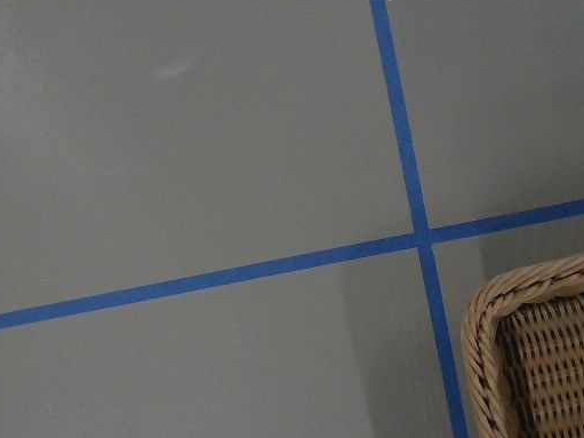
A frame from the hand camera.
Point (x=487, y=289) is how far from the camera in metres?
0.292 m from the camera.
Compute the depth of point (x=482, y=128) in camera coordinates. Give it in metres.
Point (x=482, y=128) sits about 0.357 m away.
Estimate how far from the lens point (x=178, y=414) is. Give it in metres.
It's roughly 0.363 m from the lens.
